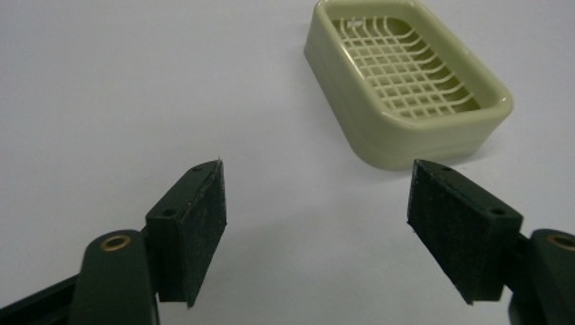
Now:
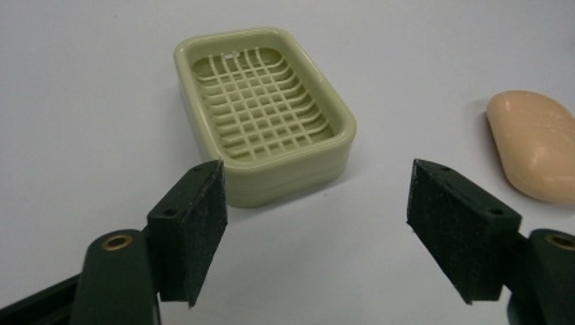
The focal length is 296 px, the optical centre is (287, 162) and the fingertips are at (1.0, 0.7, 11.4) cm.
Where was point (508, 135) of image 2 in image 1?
out of view
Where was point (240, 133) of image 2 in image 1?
[382, 96]
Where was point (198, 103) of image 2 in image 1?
[351, 59]
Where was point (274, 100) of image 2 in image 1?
[410, 69]
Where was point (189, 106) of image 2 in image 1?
[332, 62]
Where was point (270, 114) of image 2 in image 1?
[408, 82]
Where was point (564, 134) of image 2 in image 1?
out of view
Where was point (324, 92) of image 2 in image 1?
[470, 65]
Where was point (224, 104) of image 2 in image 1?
[363, 67]
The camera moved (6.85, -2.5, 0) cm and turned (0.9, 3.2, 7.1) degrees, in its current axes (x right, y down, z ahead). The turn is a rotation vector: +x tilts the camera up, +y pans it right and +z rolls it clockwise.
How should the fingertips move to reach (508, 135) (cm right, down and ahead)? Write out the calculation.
Same point in image 1: out of view, so can't triangulate
Depth by eye ≈ 18.9 cm
Right of the camera ≈ 14.3 cm
Down from the camera ≈ -1.8 cm
From the fingertips = (right, down, depth) - fingertips = (14.3, -1.8, 18.9) - (1.0, 0.7, 11.4) = (13.3, -2.5, 7.5) cm
Between the fingers? no
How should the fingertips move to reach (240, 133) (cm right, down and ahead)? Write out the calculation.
Same point in image 1: (382, 96)
Lens distortion: small
With the camera's turn undone = (382, 96) rotated by (-0.9, -3.2, -7.1) degrees = (355, 92)
Disparity in x = 355 - 240 = 115 px
Pixels from centre = 355 - 287 = 68 px
Depth = (focal length * move right - pixels from centre * move ahead) / disparity = (296 * 6.85 - 68 * 0) / 115 = (2027.6 - 0) / 115 = 2027.6 / 115 = 17.6 cm
Right of the camera = (x - centre x) * depth / focal length = (240 - 287) * 17.6 / 296 = -2.8 cm
Down from the camera = (y - centre y) * depth / focal length = (133 - 162) * 17.6 / 296 = -1.7 cm
From the fingertips = (right, down, depth) - fingertips = (-2.8, -1.7, 17.6) - (1.0, 0.7, 11.4) = (-3.8, -2.4, 6.2) cm
Between the fingers? no
